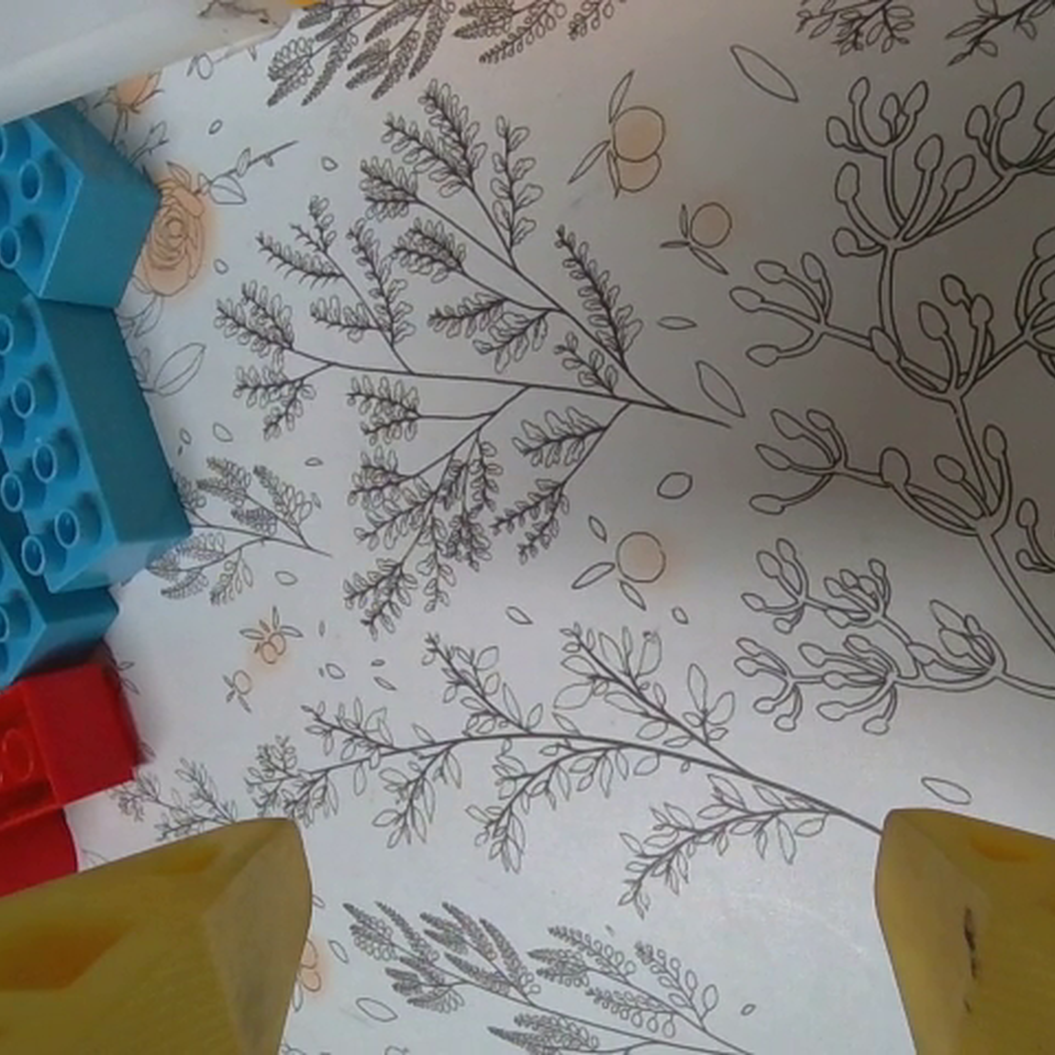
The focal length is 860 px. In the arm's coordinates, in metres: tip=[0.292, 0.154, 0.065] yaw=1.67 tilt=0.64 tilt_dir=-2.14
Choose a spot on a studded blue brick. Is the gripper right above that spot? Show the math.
Studded blue brick: at (64, 209)
Where the gripper would land: (754, 727)
Error right in the image ~ -0.146 m
Error up in the image ~ 0.102 m
Image right, in the arm's axes = (cos(yaw), sin(yaw)) = (cos(1.67), sin(1.67)) = (-0.099, 0.995)
Image up, in the arm's axes = (-sin(yaw), cos(yaw)) = (-0.995, -0.099)
Move = error right * image right + error up * image up = -0.146 * (-0.099, 0.995) + 0.102 * (-0.995, -0.099) = (-0.087, -0.155) m
New position = tip + move = (0.292, 0.154) + (-0.087, -0.155) = (0.205, -0.001) m
Distance to move = sqrt((-0.087)**2 + (-0.155)**2) = 0.178 m
Lined up (within 0.02 m)? 0.178 >= 0.02, so no
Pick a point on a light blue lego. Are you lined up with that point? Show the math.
Light blue lego: at (89, 484)
Where the gripper would land: (754, 727)
Error right in the image ~ -0.145 m
Error up in the image ~ 0.042 m
Image right, in the arm's axes = (cos(yaw), sin(yaw)) = (cos(1.67), sin(1.67)) = (-0.099, 0.995)
Image up, in the arm's axes = (-sin(yaw), cos(yaw)) = (-0.995, -0.099)
Move = error right * image right + error up * image up = -0.145 * (-0.099, 0.995) + 0.042 * (-0.995, -0.099) = (-0.027, -0.148) m
New position = tip + move = (0.292, 0.154) + (-0.027, -0.148) = (0.265, 0.006) m
Distance to move = sqrt((-0.027)**2 + (-0.148)**2) = 0.150 m
Lined up (within 0.02 m)? 0.150 >= 0.02, so no
